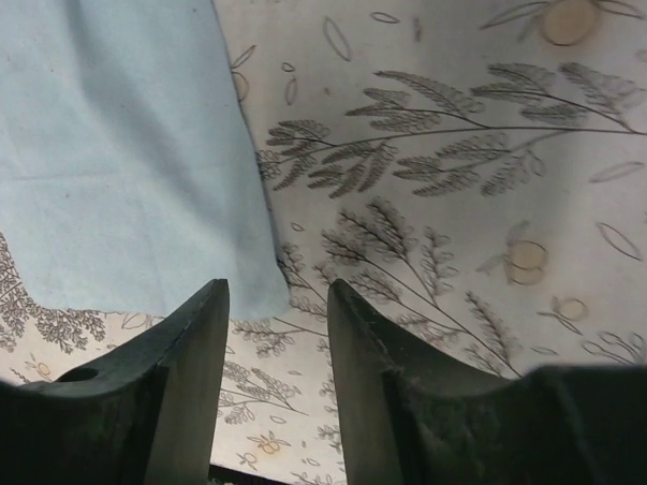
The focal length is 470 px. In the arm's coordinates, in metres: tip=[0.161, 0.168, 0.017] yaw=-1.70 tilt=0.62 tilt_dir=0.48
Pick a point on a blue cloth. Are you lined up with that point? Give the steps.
Blue cloth: at (79, 53)
Going straight down, the gripper lands at: (292, 271)
Offset right in the image ~ -0.078 m
Offset up in the image ~ 0.072 m
Image right, in the arm's axes = (cos(yaw), sin(yaw)) = (cos(-1.70), sin(-1.70)) = (-0.129, -0.992)
Image up, in the arm's axes = (-sin(yaw), cos(yaw)) = (0.992, -0.129)
Move = offset right * image right + offset up * image up = -0.078 * (-0.129, -0.992) + 0.072 * (0.992, -0.129) = (0.081, 0.068) m
Target = tip + move = (0.161, 0.168) + (0.081, 0.068) = (0.242, 0.236) m
Length of the move = sqrt(0.081**2 + 0.068**2) = 0.106 m
Lined up (within 0.02 m)? 0.106 >= 0.02, so no
